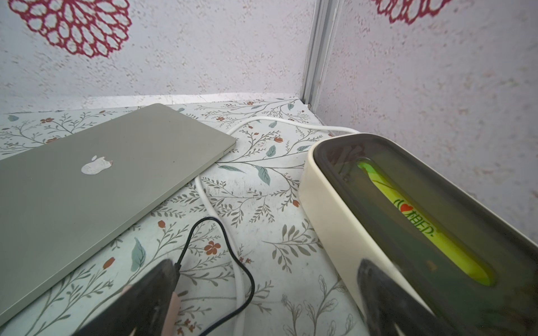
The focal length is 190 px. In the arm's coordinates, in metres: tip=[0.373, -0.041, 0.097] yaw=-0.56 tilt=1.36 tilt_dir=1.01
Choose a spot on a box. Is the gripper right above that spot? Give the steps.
Box: pixel (334, 209)
Where the gripper would land: (263, 324)
Gap right in the picture: about 0.057 m
Gap up in the picture: about 0.060 m
Picture right, in the arm's axes = (cos(yaw), sin(yaw)) = (cos(-0.56), sin(-0.56)) = (0.847, -0.531)
Picture up, in the arm's axes = (-sin(yaw), cos(yaw)) = (0.531, 0.847)
Move = gap right * picture right + gap up * picture up = 0.057 * (0.847, -0.531) + 0.060 * (0.531, 0.847) = (0.080, 0.021) m
Target = tip + move = (0.373, -0.041) + (0.080, 0.021) = (0.453, -0.020) m
Length of the move = sqrt(0.080^2 + 0.021^2) = 0.083 m
Lined up (within 0.02 m)? 0.083 >= 0.02, so no
